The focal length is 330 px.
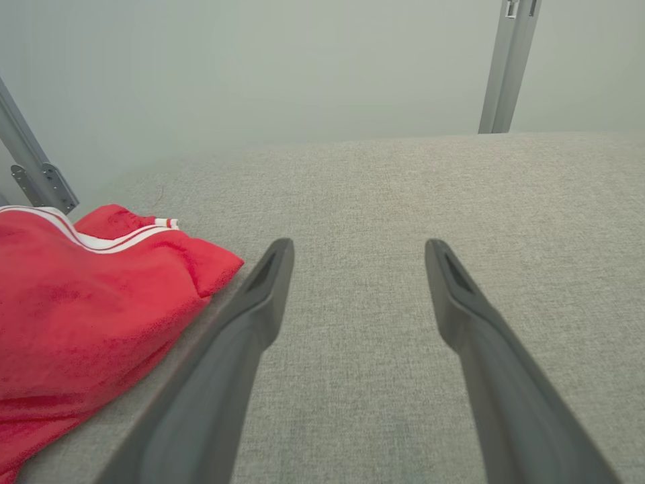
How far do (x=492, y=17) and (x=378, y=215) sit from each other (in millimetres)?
542

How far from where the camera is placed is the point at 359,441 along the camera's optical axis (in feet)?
0.50

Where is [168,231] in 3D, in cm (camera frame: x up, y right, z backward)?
(0.7, -10.4, -22.9)

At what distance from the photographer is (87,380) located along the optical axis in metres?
0.15

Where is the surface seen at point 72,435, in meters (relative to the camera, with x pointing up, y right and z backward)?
(-0.098, -0.126, -0.171)

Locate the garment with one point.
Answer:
(47, 329)

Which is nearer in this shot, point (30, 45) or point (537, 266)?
point (537, 266)

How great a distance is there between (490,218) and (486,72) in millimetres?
514

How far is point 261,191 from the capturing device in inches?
12.62

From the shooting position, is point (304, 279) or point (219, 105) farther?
point (219, 105)

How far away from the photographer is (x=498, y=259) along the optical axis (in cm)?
21.8

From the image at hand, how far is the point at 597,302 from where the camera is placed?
18.4cm

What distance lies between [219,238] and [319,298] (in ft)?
0.35

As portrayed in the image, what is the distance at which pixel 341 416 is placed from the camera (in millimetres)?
161

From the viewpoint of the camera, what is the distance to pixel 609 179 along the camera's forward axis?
0.905 feet

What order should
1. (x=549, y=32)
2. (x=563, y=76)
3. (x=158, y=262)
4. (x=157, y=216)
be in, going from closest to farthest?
(x=158, y=262), (x=157, y=216), (x=549, y=32), (x=563, y=76)

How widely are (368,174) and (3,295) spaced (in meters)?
0.27

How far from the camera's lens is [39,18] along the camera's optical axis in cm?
57.9
